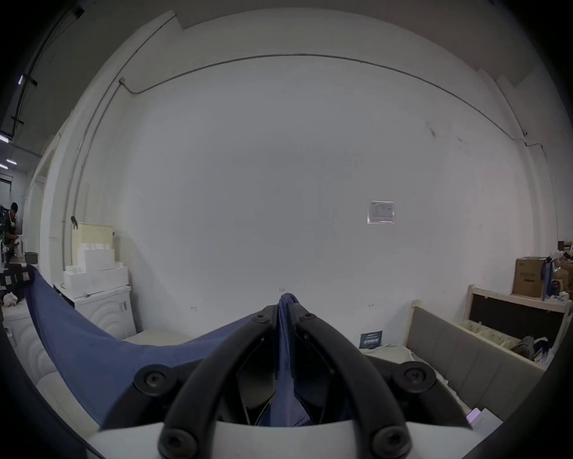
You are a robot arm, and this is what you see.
**Question:** Looking at this photo, what's the depth of the spot at (146,310)?
A. 64.1 inches B. 43.4 inches
**Answer:** B. 43.4 inches

**Question:** How far away from the viewer does the spot at (178,261) sit?
A. 44.3 inches B. 91.6 inches C. 21.4 inches D. 10.3 inches
**Answer:** A. 44.3 inches

**Question:** I'd like the distance from the camera to the spot at (369,329).
A. 68.3 inches B. 24.5 inches C. 40.9 inches D. 14.7 inches
**Answer:** C. 40.9 inches

**Question:** Tell me the distance from the camera to the spot at (333,213).
A. 65.8 inches B. 29.7 inches C. 44.2 inches
**Answer:** C. 44.2 inches

**Question:** Please tell me the depth of the spot at (282,288) as seen from the camera.
A. 10.9 inches B. 85.0 inches C. 42.9 inches D. 21.7 inches
**Answer:** C. 42.9 inches

**Question:** Find the depth of the spot at (380,139).
A. 89.0 inches B. 45.6 inches
**Answer:** B. 45.6 inches

